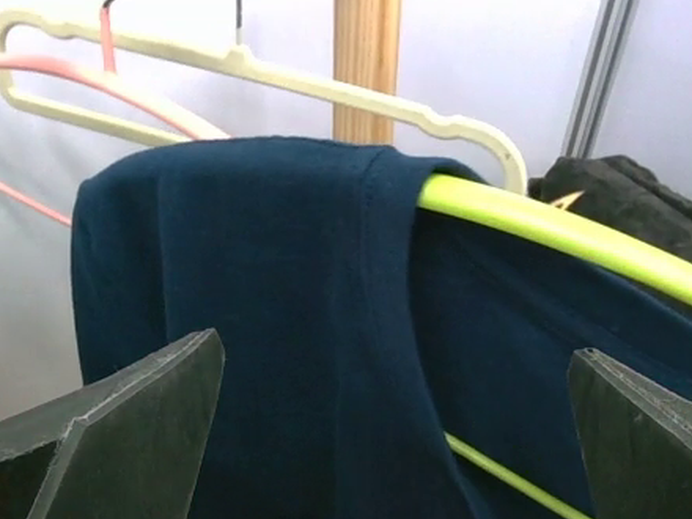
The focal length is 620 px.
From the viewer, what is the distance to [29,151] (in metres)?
0.500

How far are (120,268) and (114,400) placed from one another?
137 mm

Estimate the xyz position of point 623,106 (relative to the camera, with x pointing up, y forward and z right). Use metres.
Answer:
(0.188, 0.729, 0.339)

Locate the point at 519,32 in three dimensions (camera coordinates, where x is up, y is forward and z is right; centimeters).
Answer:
(24.9, 66.3, 19.0)

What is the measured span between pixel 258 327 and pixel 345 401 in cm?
3.8

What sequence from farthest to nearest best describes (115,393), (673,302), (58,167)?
(58,167), (673,302), (115,393)

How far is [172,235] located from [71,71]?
0.493 feet

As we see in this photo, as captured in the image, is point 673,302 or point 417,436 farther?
point 417,436

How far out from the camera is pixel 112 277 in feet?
0.757

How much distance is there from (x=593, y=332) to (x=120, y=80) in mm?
244

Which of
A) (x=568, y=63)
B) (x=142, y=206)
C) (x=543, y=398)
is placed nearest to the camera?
(x=543, y=398)

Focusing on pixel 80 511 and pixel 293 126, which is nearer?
pixel 80 511

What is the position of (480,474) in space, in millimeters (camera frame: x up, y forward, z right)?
(-70, 197, 44)

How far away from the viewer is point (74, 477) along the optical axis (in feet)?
0.277

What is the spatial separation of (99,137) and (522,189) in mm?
359

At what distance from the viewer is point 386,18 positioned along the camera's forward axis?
0.378 metres

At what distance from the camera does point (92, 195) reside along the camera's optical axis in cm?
22.3

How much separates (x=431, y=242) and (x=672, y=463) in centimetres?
9.8

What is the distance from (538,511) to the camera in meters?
0.192

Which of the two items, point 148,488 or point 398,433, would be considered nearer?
point 148,488

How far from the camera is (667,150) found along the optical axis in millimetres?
690

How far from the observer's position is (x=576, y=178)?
63.7cm

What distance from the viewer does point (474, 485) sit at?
19.7cm
